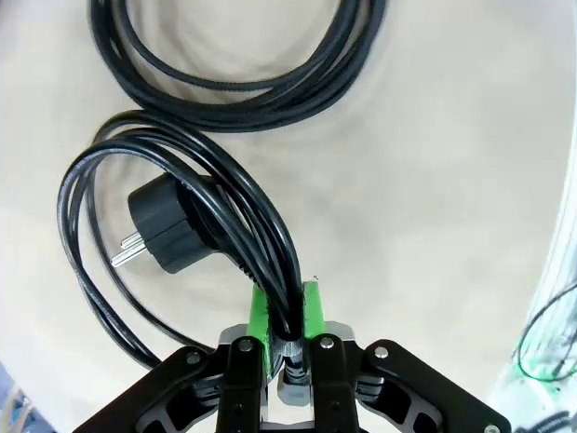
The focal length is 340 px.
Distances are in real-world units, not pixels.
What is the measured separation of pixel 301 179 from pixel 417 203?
0.074 meters

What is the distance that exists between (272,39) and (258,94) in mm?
31

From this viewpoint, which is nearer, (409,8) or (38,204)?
(409,8)

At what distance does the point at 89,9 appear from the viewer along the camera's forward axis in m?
0.134

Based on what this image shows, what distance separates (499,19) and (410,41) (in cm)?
6.3

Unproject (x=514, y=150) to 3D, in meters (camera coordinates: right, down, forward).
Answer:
(0.146, -0.043, 0.181)

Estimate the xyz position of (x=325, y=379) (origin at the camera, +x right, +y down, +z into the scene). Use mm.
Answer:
(10, 46, 87)

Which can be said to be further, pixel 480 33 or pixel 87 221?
pixel 87 221

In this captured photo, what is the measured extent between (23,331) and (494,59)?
1.518ft

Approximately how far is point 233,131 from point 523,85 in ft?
0.590

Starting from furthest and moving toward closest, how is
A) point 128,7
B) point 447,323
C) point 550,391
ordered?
point 550,391 → point 447,323 → point 128,7

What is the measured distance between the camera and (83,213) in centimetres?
20.2

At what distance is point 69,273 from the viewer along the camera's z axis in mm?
225

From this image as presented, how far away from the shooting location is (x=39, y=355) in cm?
27.4

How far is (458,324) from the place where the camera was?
243mm

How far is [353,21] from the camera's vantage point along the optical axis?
0.145 meters

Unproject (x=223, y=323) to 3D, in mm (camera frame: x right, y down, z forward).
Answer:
(-48, 80, 240)

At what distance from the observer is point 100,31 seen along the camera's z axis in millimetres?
140

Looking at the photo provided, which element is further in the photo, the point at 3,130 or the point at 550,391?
the point at 550,391

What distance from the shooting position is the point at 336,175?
0.191 metres

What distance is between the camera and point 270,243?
0.424 ft

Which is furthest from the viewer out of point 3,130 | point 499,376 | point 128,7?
point 499,376

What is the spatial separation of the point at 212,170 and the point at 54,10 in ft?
0.529
